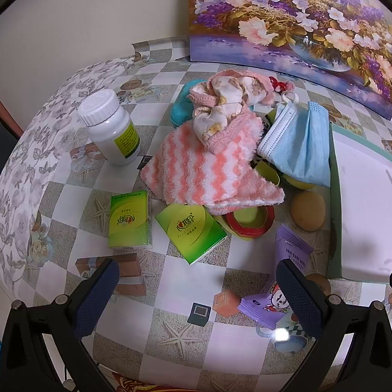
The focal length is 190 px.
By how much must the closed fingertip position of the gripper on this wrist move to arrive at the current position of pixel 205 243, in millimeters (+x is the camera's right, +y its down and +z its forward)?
(9, 3, 45)

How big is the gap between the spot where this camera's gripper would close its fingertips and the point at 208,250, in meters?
0.046

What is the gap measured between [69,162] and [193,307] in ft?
0.992

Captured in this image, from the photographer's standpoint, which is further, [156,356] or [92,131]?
[92,131]

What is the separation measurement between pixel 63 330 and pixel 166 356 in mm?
165

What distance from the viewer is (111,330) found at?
0.159m

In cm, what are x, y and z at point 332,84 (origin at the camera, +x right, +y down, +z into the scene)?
(33.4, -28.2, 29.8)

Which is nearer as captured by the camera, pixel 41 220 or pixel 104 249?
pixel 104 249

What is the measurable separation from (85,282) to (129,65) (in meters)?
0.549

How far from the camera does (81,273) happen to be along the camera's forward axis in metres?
0.190

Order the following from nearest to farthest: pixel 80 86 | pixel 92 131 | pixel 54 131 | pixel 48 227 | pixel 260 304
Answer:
pixel 260 304, pixel 92 131, pixel 48 227, pixel 54 131, pixel 80 86

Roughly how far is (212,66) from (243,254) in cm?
39.9

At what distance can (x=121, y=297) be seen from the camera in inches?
6.96

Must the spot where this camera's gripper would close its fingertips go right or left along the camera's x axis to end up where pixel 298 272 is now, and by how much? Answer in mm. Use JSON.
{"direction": "right", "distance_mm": 55}

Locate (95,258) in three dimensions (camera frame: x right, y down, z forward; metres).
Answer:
(-0.127, 0.076, 0.198)

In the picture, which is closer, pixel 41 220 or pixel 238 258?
pixel 238 258

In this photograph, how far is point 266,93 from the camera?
5.38 inches

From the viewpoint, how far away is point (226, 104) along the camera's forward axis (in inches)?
4.68

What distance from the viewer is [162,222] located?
0.188 meters

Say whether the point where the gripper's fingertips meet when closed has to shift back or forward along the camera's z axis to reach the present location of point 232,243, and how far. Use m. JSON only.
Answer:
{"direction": "forward", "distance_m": 0.066}

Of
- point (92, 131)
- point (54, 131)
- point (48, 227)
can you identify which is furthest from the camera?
point (54, 131)

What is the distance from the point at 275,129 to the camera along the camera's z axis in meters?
0.158

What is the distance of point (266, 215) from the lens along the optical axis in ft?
0.628

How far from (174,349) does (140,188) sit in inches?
7.88

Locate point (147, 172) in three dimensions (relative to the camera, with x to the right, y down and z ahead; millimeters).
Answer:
(-60, -30, 223)

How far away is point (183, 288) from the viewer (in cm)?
17.9

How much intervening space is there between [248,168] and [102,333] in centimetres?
25.0
